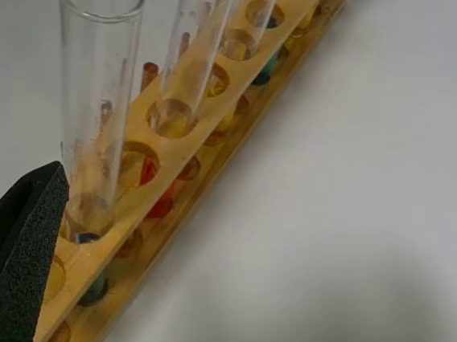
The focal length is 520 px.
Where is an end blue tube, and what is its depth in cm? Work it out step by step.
Location: (99, 94)
Edge pixels: (62, 103), (129, 103)
Apparent size = 129 − 62 = 67 px
Actual size ≈ 1.8 cm
Distance = focal length × actual size / apparent size = 520 × 1.8 / 67 = 14.0 cm
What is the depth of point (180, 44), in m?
0.201
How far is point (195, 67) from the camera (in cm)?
20.9
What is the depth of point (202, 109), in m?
0.236
